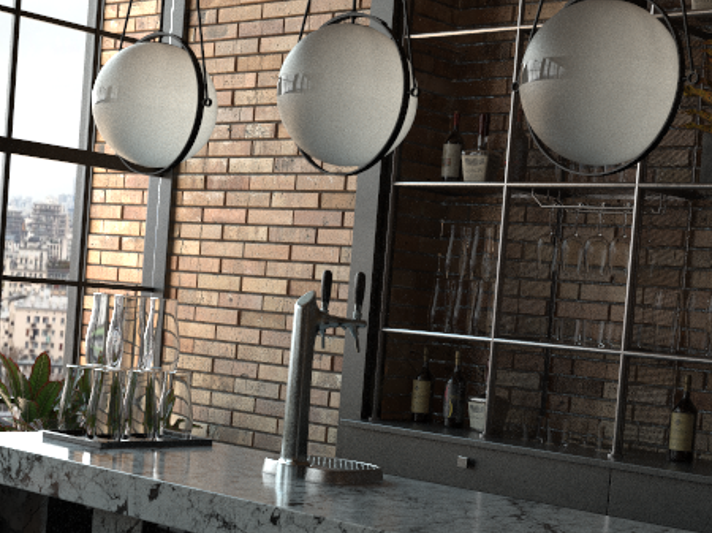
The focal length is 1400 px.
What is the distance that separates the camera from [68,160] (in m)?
6.03

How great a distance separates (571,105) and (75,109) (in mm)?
3667

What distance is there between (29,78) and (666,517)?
3178 millimetres

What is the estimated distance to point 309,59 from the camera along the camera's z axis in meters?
3.31

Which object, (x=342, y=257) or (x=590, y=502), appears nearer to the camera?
(x=590, y=502)

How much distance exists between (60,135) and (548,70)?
11.8 feet

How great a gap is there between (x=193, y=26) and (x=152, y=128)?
8.81 feet

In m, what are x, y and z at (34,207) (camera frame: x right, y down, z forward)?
(-1.33, -0.24, 5.94)

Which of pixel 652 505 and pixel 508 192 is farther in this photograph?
pixel 508 192

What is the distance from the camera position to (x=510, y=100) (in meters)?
5.61

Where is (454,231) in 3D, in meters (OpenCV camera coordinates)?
(0.38, -0.13, 5.44)

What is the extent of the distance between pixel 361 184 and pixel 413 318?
0.59 meters

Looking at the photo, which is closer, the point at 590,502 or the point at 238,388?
the point at 590,502

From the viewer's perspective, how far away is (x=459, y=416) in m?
5.36

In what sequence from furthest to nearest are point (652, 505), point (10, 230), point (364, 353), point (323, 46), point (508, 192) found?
point (10, 230) → point (364, 353) → point (508, 192) → point (652, 505) → point (323, 46)

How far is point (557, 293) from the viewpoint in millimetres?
5384

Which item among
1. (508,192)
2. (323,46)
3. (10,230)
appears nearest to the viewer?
(323,46)

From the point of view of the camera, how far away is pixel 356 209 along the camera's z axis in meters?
5.58

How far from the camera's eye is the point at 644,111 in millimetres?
2790

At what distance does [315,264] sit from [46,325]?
1.20m

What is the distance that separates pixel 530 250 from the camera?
17.3 feet

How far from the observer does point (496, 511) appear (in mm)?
3167

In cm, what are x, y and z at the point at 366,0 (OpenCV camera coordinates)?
(4, -104, 565)
